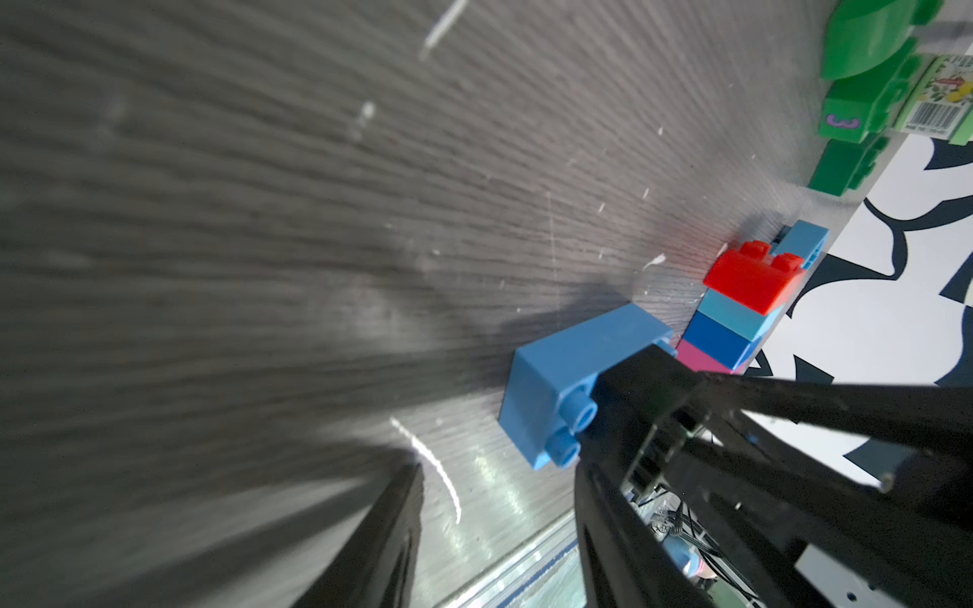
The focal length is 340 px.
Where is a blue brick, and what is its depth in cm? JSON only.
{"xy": [569, 379], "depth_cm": 9.2}
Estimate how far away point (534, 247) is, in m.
0.084
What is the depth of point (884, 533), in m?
0.067
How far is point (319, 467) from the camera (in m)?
0.074
